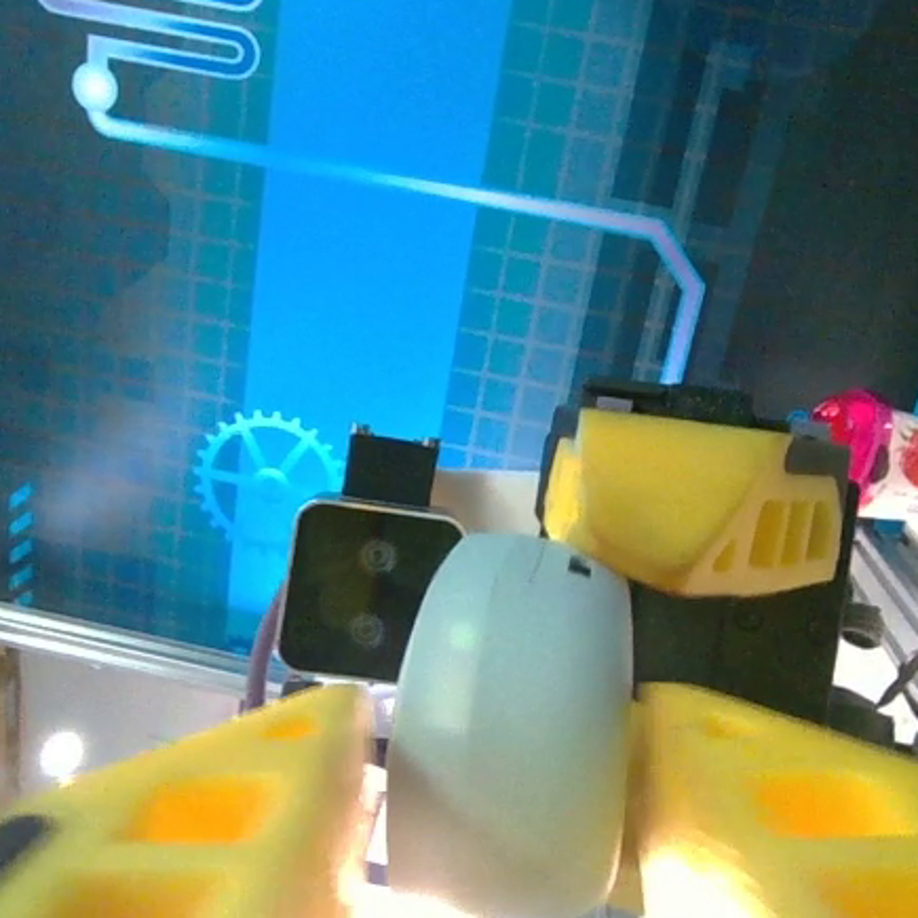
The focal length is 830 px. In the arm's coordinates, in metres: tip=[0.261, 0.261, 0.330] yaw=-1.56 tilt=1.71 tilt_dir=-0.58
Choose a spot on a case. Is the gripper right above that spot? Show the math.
Case: at (522, 708)
Where the gripper would land: (504, 726)
Offset right in the image ~ 0.004 m
Offset up in the image ~ -0.008 m, after correcting for the viewing angle (in raw pixels, the point is above the landing spot)
Image right, in the arm's axes = (cos(yaw), sin(yaw)) = (cos(-1.56), sin(-1.56)) = (0.011, -1.000)
Image up, in the arm's axes = (-sin(yaw), cos(yaw)) = (1.000, 0.011)
Move = offset right * image right + offset up * image up = 0.004 * (0.011, -1.000) + (-0.008) * (1.000, 0.011) = (-0.008, -0.004) m
New position = tip + move = (0.261, 0.261) + (-0.008, -0.004) = (0.253, 0.257) m
Distance to move = sqrt((-0.008)**2 + (-0.004)**2) = 0.009 m
Lined up (within 0.02 m)? 0.009 < 0.02, so yes
